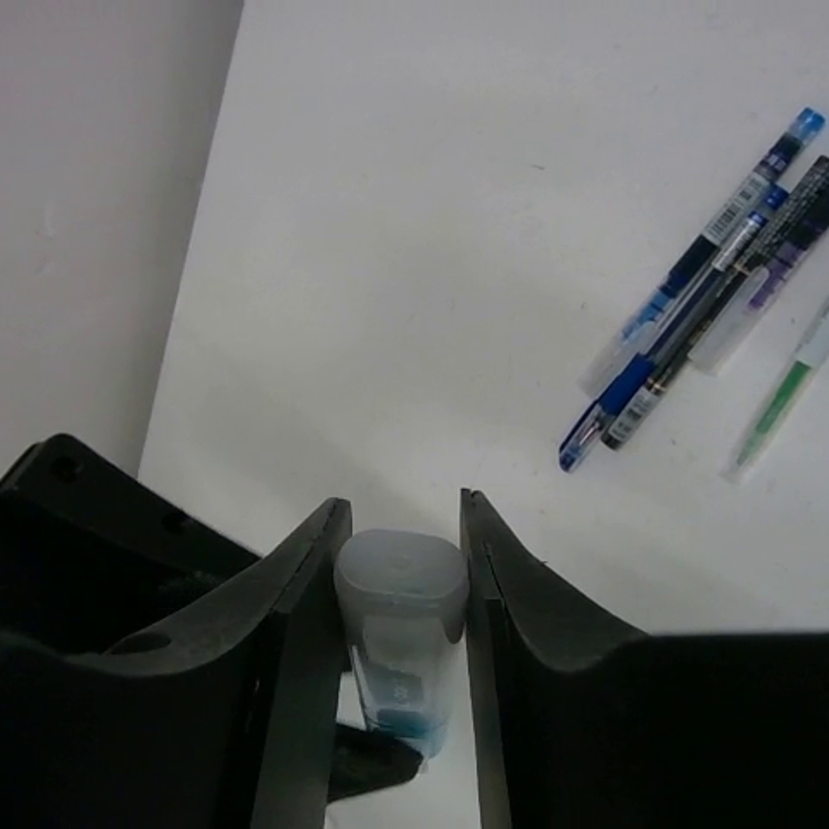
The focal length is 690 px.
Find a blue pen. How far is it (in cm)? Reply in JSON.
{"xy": [603, 413], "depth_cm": 31.1}
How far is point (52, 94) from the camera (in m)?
0.580
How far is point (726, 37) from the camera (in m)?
0.284
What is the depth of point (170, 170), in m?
0.663
